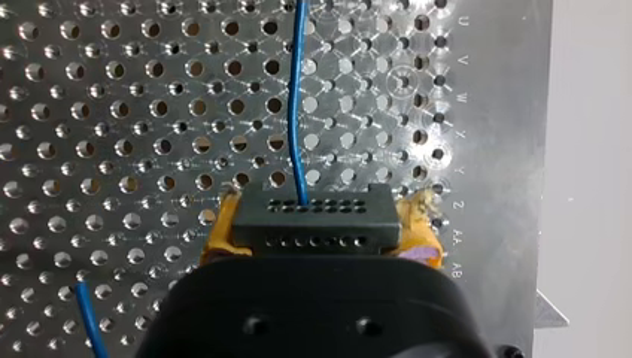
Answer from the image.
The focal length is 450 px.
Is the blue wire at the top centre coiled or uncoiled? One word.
Uncoiled
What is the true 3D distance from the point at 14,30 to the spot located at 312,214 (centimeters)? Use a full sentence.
The distance separating the point at 14,30 and the spot located at 312,214 is roughly 20.6 cm.
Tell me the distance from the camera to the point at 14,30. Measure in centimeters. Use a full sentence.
The point at 14,30 lies at roughly 22.5 cm from the camera.
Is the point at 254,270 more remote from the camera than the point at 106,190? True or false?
False.
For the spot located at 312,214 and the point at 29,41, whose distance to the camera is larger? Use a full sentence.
Seen from the camera, of the spot located at 312,214 and the point at 29,41 the further one is the point at 29,41.
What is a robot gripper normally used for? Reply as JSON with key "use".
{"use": "grasping and holding objects"}
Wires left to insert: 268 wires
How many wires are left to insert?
There are 268 wires left to insert.
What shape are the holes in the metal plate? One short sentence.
The holes in the plate are round.
